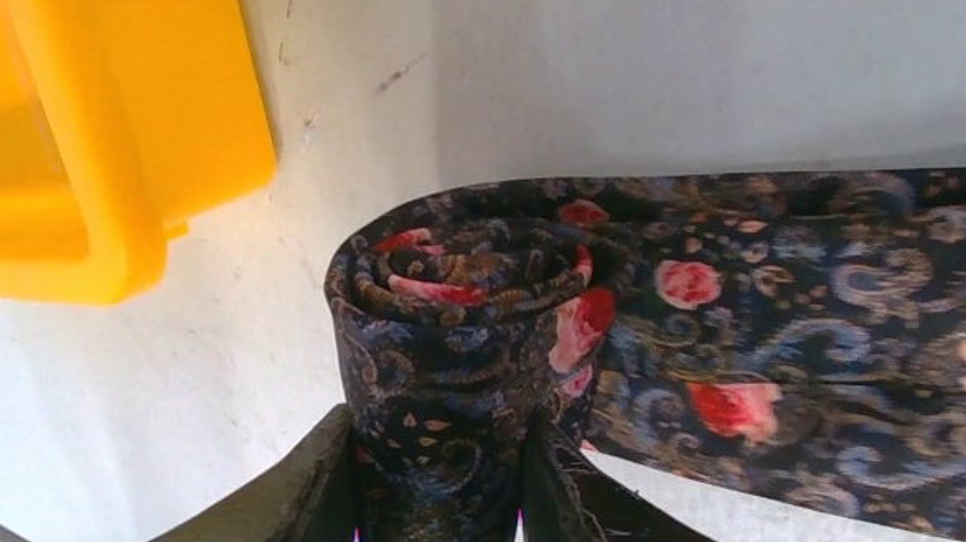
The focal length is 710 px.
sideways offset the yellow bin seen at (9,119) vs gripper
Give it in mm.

left: 162

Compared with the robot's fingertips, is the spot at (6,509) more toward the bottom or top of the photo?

bottom

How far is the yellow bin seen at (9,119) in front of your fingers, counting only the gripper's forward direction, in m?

0.149

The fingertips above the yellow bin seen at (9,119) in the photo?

no

